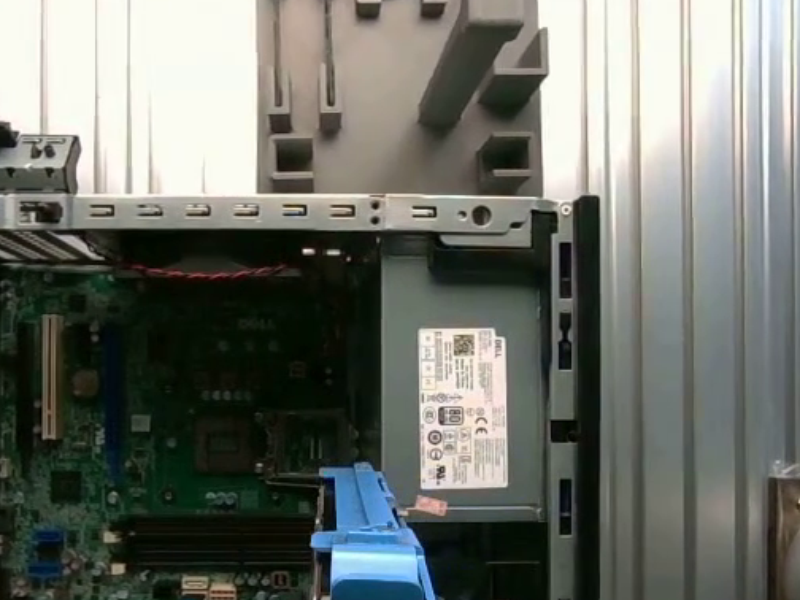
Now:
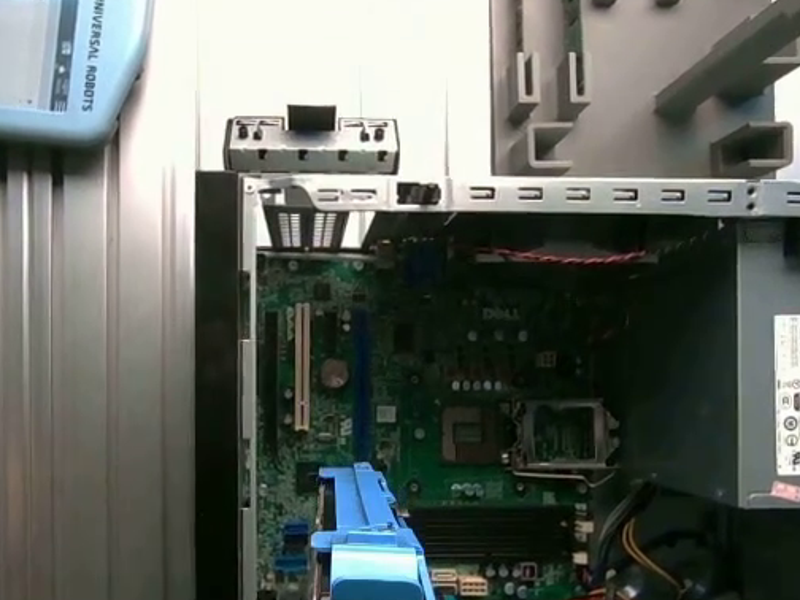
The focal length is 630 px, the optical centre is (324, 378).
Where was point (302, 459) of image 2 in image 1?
[57, 467]
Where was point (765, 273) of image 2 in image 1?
[410, 286]
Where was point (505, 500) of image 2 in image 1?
[261, 509]
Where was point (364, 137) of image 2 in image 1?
[35, 154]
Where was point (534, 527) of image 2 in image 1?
[286, 536]
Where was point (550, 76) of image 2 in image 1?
[312, 87]
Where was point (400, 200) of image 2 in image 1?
[24, 218]
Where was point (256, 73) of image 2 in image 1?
[24, 87]
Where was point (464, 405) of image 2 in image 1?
[218, 415]
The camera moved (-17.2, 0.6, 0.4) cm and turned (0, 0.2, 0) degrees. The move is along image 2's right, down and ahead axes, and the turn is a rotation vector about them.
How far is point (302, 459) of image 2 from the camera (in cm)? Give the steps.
Match in image 1: (57, 467)
Lens distortion: small
Corrected for the turn = (57, 467) rotated by (0, -0.2, 0) degrees = (54, 467)
Shift in x = 54 - 302 = -248 px
Pixels from centre = 54 - 324 = -270 px
Depth = (focal length * move right - pixels from centre * move ahead) / shift = (630 * (-17.2) - (-270) * 0.4) / (-248) = (-10836 - (-108)) / (-248) = -10728 / (-248) = 43.3 cm
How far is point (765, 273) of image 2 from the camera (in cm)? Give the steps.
Match in image 1: (410, 286)
Lens distortion: small
Corrected for the turn = (410, 286) rotated by (0, -0.2, 0) degrees = (408, 286)
Shift in x = 408 - 765 = -357 px
Pixels from centre = 408 - 324 = 84 px
Depth = (focal length * move right - pixels from centre * move ahead) / shift = (630 * (-17.2) - 84 * 0.4) / (-357) = (-10836 - 33.6) / (-357) = -10869.6 / (-357) = 30.4 cm
